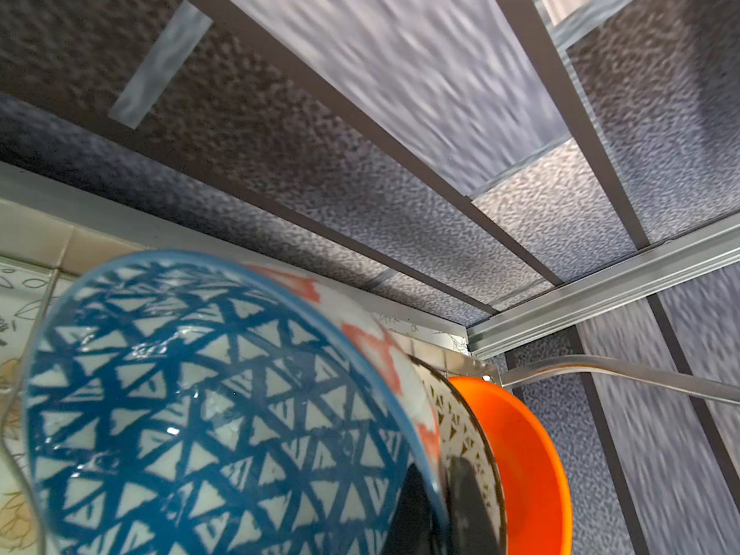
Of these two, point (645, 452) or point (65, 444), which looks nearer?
point (65, 444)

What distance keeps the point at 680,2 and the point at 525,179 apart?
12.3 centimetres

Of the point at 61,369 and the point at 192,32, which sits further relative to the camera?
the point at 192,32

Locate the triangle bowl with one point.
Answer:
(210, 422)

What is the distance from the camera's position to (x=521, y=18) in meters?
0.17

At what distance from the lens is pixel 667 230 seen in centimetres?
33.3

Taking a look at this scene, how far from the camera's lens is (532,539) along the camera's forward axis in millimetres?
174

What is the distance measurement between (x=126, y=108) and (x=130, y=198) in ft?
0.20

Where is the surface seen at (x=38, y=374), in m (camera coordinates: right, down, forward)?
(-0.085, 0.023, 0.120)

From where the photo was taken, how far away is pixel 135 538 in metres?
0.13

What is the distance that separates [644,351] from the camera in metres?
0.37

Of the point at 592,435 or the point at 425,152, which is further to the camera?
the point at 592,435

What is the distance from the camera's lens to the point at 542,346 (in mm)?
454

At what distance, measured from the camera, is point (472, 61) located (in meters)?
0.19

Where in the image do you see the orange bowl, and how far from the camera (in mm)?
(529, 463), 186 mm

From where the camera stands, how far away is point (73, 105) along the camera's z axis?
194 mm

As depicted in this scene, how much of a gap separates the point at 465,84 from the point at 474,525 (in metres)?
0.19

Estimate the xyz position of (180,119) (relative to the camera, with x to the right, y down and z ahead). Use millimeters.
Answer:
(-89, -72, 204)

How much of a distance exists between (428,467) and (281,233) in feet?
0.77
